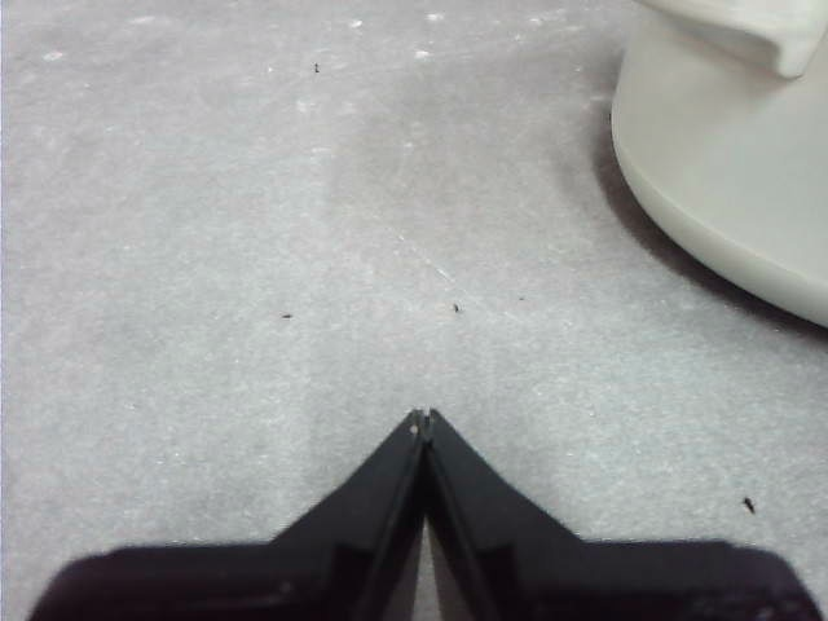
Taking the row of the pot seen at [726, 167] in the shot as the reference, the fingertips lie below it.
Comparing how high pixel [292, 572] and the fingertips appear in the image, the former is lower.
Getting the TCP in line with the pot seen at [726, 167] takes 4.1 inches to the right and 1.8 inches up.
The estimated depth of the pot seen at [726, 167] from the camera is 8.1 inches.
